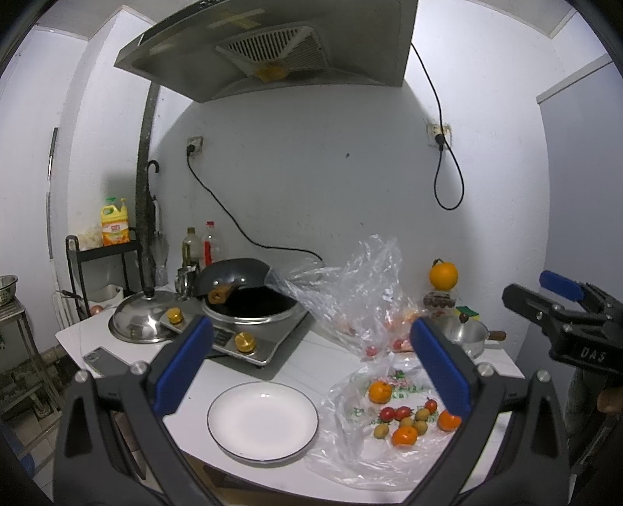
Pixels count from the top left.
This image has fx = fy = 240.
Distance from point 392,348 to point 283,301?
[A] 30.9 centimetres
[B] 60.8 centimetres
A
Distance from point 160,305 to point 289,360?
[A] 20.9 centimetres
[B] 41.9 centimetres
B
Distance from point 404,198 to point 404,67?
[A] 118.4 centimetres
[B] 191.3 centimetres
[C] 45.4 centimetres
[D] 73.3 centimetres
C
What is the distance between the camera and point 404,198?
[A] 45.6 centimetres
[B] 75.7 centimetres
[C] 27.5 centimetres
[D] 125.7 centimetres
B
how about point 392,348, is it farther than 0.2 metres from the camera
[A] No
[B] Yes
B
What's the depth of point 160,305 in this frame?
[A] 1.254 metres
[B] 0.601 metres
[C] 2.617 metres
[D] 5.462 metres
B
